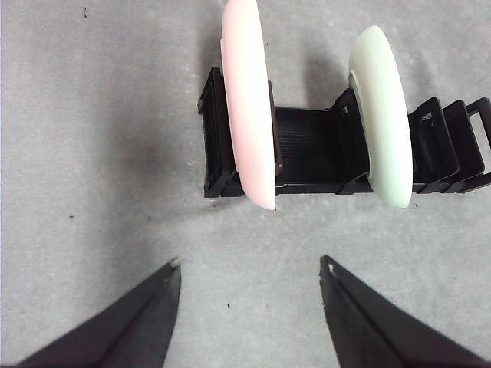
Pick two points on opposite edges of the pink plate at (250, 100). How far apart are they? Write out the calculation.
Real span ~ 3.4 cm
Edge pixels: (227, 107), (270, 102)
Span in pixels = sqrt((270 - 227)**2 + (107 - 102)**2) = 43 px
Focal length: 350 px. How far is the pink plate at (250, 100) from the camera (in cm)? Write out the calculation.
Distance from the camera = focal length * real span / span in pixels = 350 * 3.4 / 43 = 27.7 cm
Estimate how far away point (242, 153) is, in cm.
27.2
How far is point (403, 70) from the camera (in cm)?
57.2
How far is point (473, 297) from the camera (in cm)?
47.2
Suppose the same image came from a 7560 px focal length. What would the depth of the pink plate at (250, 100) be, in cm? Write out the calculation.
Distance from the camera = focal length * real span / span in pixels = 7560 * 3.4 / 43 = 597.8 cm
